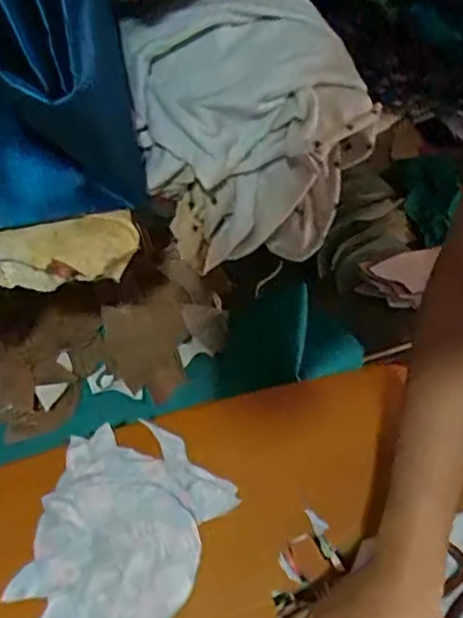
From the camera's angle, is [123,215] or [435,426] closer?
[435,426]

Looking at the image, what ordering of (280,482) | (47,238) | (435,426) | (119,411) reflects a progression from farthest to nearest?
(119,411), (280,482), (47,238), (435,426)

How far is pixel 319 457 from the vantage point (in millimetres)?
508

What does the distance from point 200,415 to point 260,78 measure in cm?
29.3

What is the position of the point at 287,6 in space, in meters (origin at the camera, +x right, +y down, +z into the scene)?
(0.043, -0.229, 0.456)

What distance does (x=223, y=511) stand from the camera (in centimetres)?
49.7

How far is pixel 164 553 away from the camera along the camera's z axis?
478 mm

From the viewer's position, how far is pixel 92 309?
0.709 m

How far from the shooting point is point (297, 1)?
460 mm

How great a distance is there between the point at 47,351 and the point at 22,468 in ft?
0.616

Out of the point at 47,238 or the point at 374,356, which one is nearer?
the point at 47,238

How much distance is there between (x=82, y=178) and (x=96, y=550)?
288 millimetres

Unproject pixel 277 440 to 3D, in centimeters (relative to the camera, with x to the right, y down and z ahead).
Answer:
(3.9, 11.3, 51.8)

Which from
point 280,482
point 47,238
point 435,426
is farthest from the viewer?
point 280,482

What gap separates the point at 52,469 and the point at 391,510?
0.295 meters

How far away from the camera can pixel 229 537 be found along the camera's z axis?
0.489m

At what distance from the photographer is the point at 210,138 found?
44.5cm

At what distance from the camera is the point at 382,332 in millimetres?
678

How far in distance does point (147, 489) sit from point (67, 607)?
0.336 ft

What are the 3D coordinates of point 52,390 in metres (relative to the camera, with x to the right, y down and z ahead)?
(-0.193, 0.088, 0.661)

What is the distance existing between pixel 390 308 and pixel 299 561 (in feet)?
1.042

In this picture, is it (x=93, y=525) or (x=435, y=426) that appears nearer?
(x=435, y=426)

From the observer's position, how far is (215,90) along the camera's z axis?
0.439 metres
